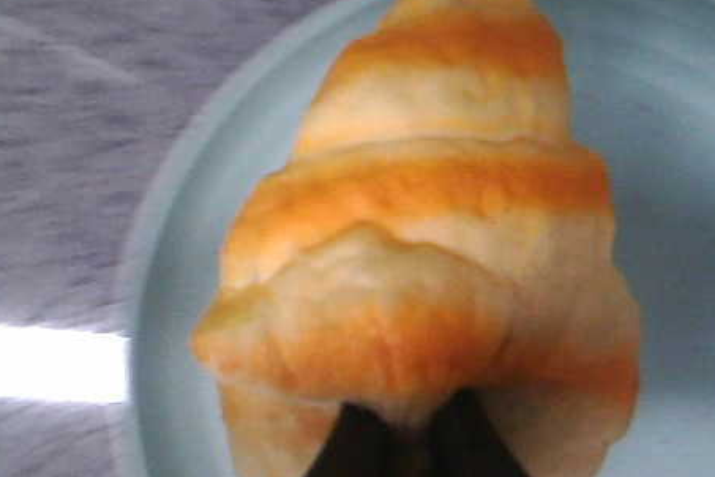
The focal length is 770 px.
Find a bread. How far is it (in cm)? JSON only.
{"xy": [420, 258], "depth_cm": 11.1}
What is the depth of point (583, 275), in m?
0.12
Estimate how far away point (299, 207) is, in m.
0.12
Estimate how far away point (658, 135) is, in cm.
19.9
